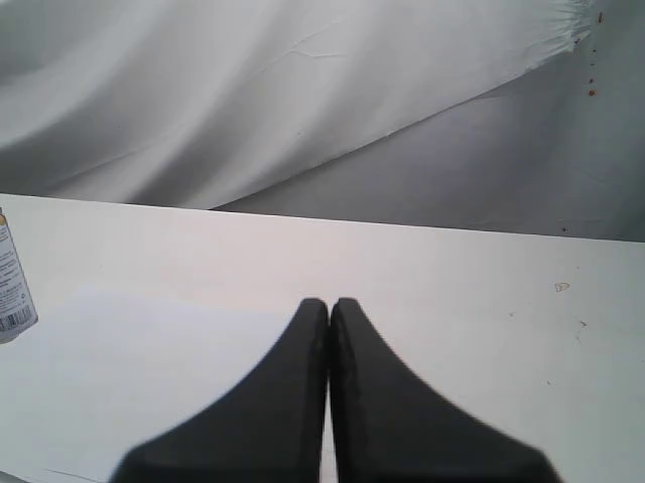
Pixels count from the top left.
pixel (108,44) depth from viewpoint (cm) = 107.7
viewer distance to pixel (27,41) (cm) = 114.0
farther one between pixel (134,227) and pixel (81,203) = pixel (81,203)
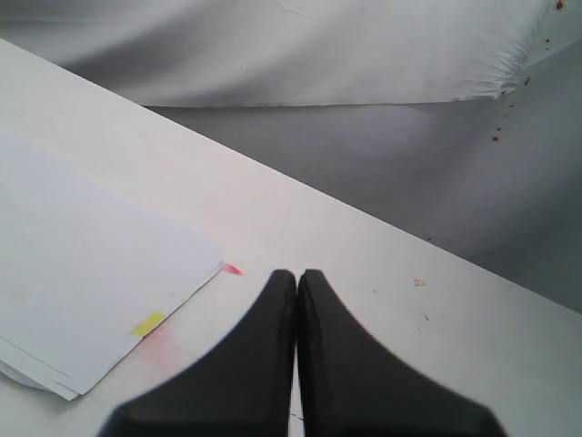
pixel (80,68) depth from viewpoint (cm) = 111.7
viewer distance to pixel (452,17) (cm) = 79.3
farther one between pixel (522,41) and pixel (245,96) = pixel (245,96)
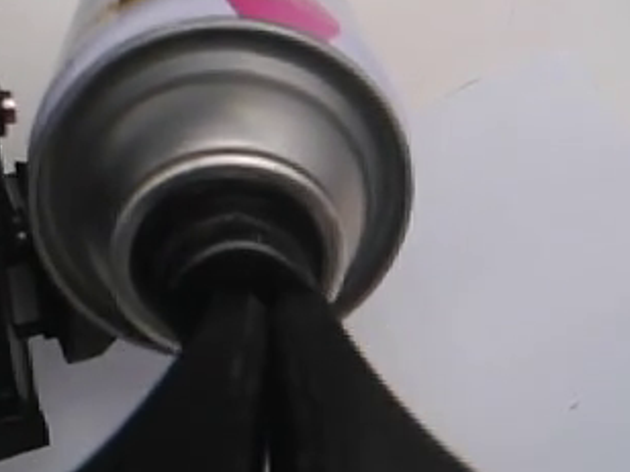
pixel (301,415) depth from viewpoint (cm) = 8.9
viewer distance to pixel (221,293) (cm) = 11.9
farther one between pixel (21,407) and pixel (140,76) = pixel (21,407)
